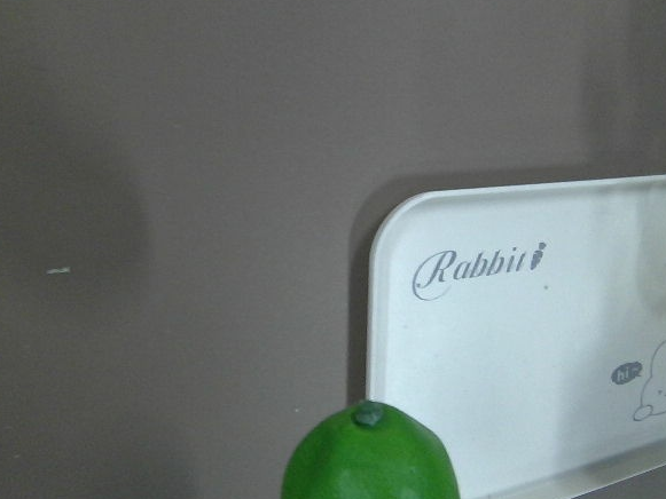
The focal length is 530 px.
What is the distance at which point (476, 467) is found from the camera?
13.27 inches

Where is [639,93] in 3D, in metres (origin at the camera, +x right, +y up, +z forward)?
(0.181, 0.092, 0.316)

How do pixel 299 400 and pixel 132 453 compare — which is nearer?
pixel 132 453

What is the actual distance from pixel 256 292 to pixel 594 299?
221 millimetres

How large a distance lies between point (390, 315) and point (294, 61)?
0.137 metres

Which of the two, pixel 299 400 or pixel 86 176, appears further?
pixel 299 400

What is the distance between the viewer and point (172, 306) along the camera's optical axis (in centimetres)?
24.5

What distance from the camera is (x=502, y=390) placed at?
330 millimetres

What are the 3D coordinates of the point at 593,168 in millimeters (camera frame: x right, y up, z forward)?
(154, 48, 317)

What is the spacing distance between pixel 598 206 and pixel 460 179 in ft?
0.334

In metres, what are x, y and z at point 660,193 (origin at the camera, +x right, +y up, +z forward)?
(0.209, 0.035, 0.340)

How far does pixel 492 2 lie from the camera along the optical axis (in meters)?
0.268

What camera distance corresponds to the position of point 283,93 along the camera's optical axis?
0.241 m

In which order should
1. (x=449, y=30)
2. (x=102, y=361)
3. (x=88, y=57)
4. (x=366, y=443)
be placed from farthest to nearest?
(x=449, y=30) > (x=102, y=361) > (x=88, y=57) > (x=366, y=443)

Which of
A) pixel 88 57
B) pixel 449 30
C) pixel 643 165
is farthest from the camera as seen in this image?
pixel 643 165

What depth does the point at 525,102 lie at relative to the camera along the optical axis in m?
0.289

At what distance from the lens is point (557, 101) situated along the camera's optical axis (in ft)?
0.972

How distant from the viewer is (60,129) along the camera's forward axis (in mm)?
212

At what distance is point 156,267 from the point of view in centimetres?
23.8

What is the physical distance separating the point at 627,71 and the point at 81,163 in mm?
295

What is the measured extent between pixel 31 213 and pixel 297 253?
11.5cm

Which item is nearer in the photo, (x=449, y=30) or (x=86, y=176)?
(x=86, y=176)

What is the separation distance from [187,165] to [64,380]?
0.110m
